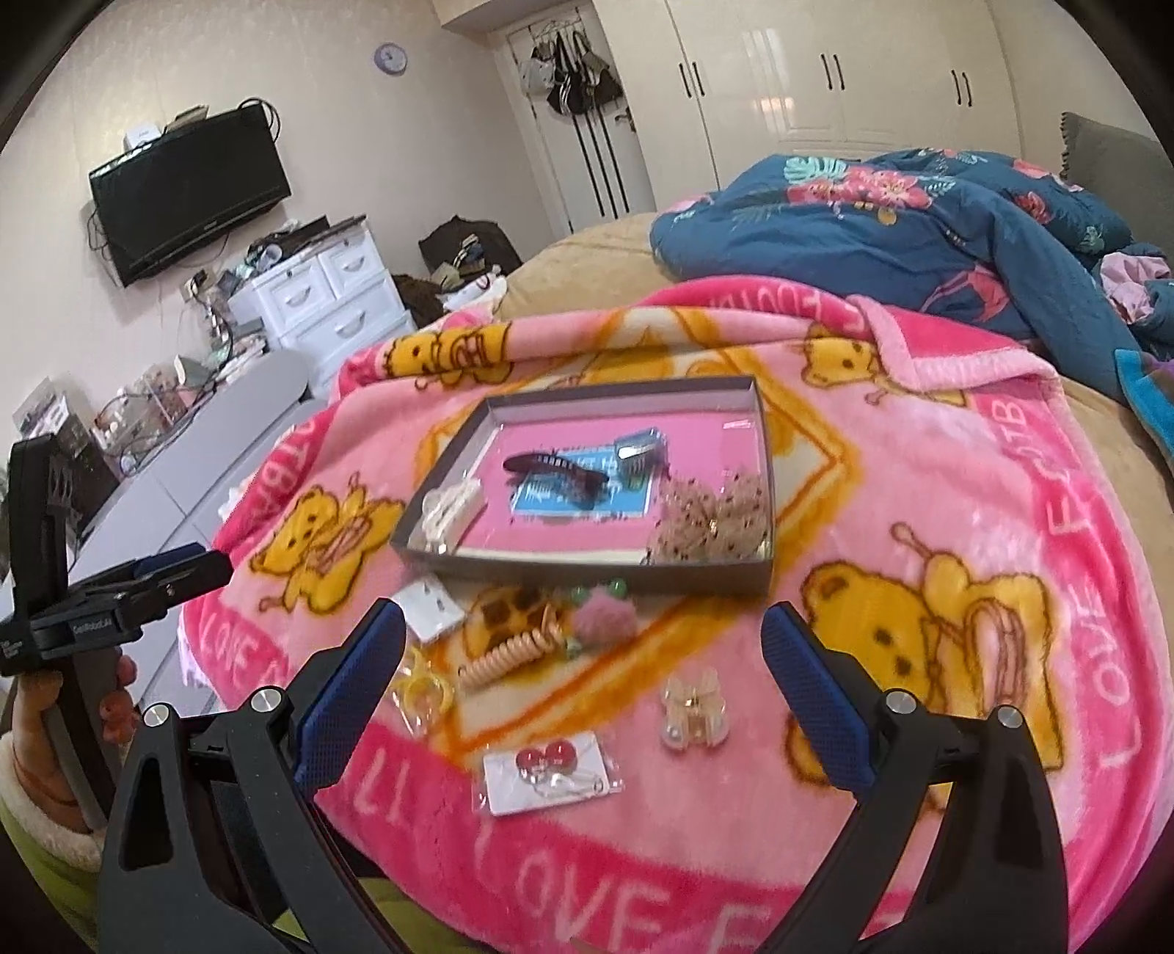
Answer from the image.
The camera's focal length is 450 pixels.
Q: Is it correct to say that the red earring card at <551, 771> sits nearer to the camera than the dotted bow? Format: JSON
A: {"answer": "yes"}
Q: With y measured downward from the top of the image, whose center has the lower y number, the dotted bow or the red earring card at <551, 771>? Format: JSON
A: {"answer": "the dotted bow"}
